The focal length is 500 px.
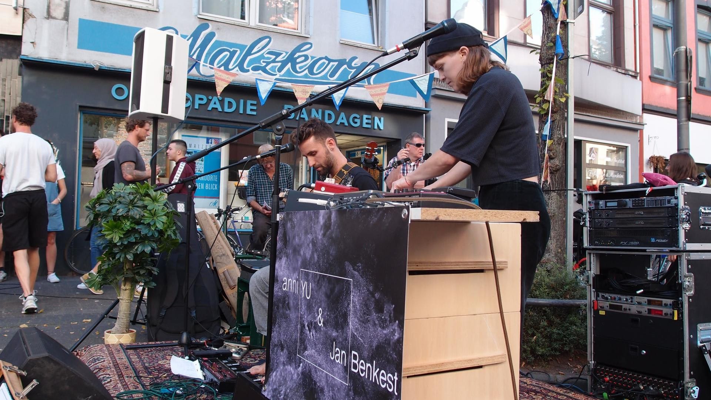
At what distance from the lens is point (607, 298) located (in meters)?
3.31

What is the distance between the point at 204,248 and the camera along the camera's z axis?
16.5 ft

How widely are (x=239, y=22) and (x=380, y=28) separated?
275 centimetres

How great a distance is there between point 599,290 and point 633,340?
38 centimetres

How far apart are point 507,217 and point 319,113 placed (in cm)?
744

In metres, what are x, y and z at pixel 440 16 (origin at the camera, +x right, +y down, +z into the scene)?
(1.68, -3.63, 9.87)

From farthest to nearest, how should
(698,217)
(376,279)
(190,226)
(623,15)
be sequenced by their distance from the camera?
(623,15) > (190,226) > (698,217) > (376,279)

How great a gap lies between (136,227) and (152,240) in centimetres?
15

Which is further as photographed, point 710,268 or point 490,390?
point 710,268

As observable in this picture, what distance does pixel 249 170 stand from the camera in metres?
7.64

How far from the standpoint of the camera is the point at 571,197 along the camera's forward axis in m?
5.11

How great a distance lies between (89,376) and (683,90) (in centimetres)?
786

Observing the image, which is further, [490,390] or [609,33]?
[609,33]

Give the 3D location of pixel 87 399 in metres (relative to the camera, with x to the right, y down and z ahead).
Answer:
(-1.11, 0.82, 2.06)

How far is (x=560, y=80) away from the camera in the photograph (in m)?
4.93

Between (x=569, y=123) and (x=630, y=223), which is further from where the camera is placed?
(x=569, y=123)

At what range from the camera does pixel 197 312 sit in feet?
13.0

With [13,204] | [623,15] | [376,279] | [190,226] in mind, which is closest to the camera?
[376,279]

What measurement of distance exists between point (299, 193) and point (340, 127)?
6474mm

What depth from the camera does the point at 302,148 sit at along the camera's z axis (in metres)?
3.62

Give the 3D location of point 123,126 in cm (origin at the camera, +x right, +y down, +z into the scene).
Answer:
(-352, -112, 756)

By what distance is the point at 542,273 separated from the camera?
4.38m

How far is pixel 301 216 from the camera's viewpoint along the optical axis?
2074mm
